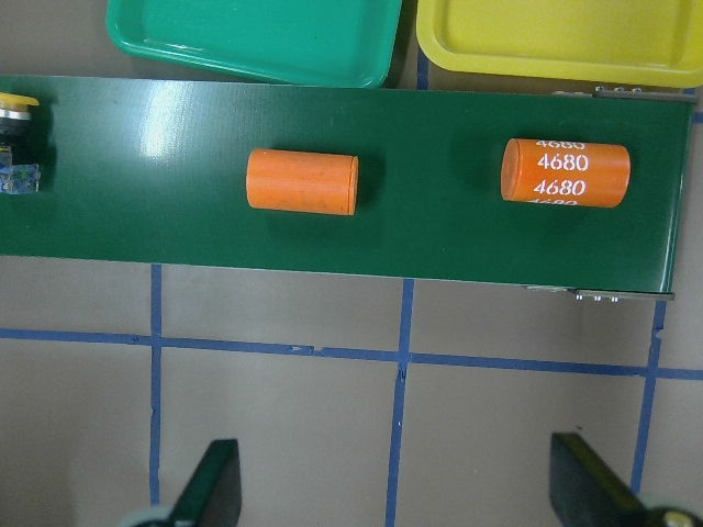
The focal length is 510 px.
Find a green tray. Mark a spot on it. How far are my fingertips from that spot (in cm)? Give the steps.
Where the fingertips would meet: pixel (391, 447), depth ≈ 16.0 cm
Green tray: pixel (145, 156), depth ≈ 41.5 cm
Forward = object depth - fingertip depth = 41.5 - 16.0 = 25.5 cm
Right of the fingertips ≈ -18.1 cm
Down from the fingertips ≈ -14.5 cm
Total distance = sqrt(forward^2 + right^2 + down^2) = sqrt(25.5^2 + (-18.1)^2 + (-14.5)^2) = 34.5 cm
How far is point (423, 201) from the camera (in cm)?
40.7
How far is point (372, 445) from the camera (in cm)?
51.2
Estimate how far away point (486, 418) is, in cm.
50.2
